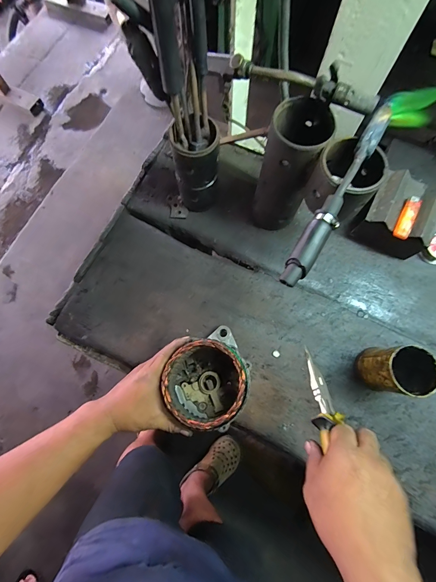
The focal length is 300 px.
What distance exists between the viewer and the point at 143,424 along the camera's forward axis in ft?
1.47

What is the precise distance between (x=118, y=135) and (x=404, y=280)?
1.77 meters

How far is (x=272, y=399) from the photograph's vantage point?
534 millimetres

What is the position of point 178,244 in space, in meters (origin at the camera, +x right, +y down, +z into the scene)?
(-0.083, -0.097, 0.614)

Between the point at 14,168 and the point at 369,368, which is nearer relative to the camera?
the point at 369,368

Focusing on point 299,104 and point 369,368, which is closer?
point 299,104

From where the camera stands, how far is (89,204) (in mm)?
1785

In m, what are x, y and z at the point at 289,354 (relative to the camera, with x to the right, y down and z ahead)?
(0.134, 0.119, 0.556)

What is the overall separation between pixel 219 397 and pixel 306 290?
0.27m

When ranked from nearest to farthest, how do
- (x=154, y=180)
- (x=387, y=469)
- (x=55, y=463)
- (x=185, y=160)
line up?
(x=387, y=469), (x=55, y=463), (x=185, y=160), (x=154, y=180)

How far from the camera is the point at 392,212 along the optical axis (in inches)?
21.03

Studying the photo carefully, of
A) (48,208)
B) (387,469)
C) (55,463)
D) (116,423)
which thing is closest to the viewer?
(387,469)

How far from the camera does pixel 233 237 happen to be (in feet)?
2.03

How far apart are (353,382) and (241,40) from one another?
59.5cm

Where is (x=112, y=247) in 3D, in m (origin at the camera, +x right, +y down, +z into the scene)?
(-0.217, -0.089, 0.610)

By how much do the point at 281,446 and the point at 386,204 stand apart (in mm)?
464

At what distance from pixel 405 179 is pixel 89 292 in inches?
24.85

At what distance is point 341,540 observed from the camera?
0.27m

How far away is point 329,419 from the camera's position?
372mm

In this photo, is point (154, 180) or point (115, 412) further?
point (154, 180)

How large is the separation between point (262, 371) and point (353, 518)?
29.1 cm

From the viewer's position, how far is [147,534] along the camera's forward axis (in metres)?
0.49

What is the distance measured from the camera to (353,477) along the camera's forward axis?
0.29 m
